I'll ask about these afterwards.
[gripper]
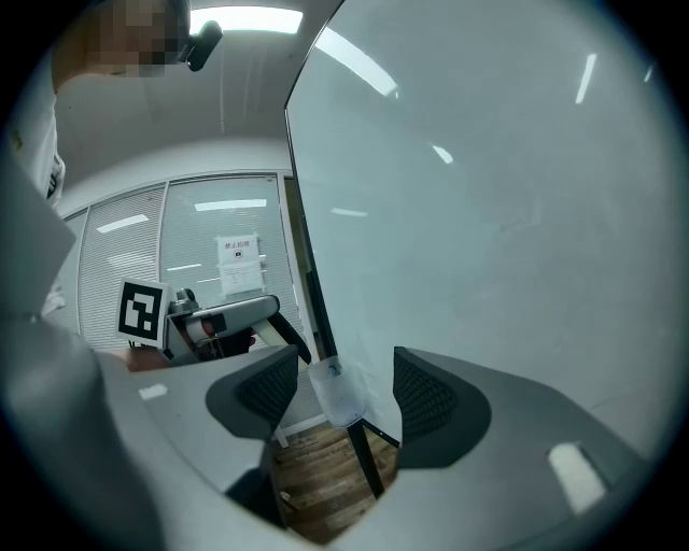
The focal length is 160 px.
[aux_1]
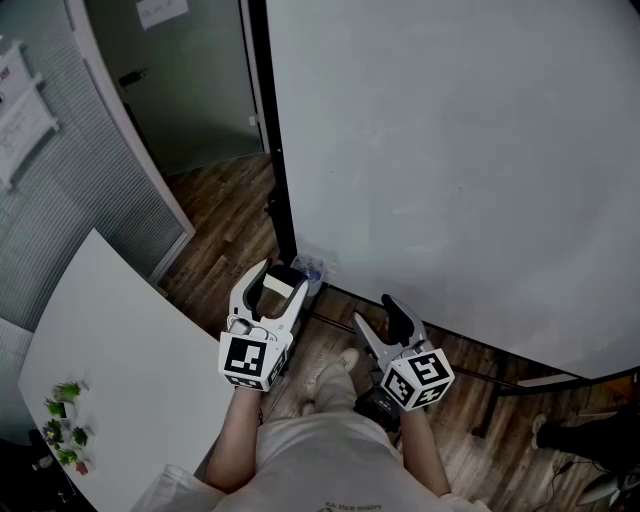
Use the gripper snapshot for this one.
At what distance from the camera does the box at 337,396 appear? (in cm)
About 20.4 centimeters
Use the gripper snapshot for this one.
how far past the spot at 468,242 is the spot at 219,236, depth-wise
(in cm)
About 97.6 centimeters
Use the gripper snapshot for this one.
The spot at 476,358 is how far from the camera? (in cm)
About 9.9 centimeters
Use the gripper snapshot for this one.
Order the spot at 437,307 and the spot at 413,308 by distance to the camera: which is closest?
The spot at 437,307
